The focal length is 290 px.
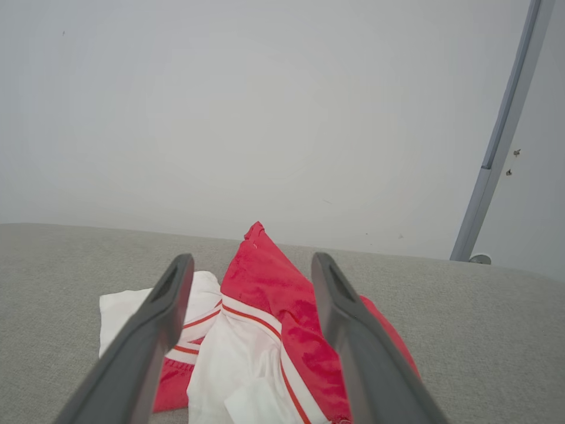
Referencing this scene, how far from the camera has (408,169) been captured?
54.7 cm

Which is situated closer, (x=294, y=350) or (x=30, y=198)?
(x=294, y=350)

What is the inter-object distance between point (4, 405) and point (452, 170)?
0.680 metres

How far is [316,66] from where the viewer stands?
1.601ft

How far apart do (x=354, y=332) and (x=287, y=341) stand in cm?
18.3

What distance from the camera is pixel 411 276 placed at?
0.398 meters

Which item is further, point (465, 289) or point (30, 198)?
point (30, 198)

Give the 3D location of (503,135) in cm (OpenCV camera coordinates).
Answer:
(39.7, -13.8, 56.2)

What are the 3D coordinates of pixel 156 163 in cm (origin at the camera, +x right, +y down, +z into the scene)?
(-26.5, -10.2, 57.9)

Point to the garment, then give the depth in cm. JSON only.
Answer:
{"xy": [275, 307], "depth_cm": 27.0}

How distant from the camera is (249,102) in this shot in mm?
518

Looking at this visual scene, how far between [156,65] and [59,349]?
0.474 meters

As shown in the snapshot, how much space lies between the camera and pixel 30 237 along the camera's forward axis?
48.7 centimetres

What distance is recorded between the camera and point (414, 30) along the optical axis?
460mm

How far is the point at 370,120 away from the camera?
51.7cm

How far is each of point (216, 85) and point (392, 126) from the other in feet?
1.041

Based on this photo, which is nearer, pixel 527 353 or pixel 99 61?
pixel 527 353

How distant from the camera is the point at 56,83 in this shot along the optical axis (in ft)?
1.714
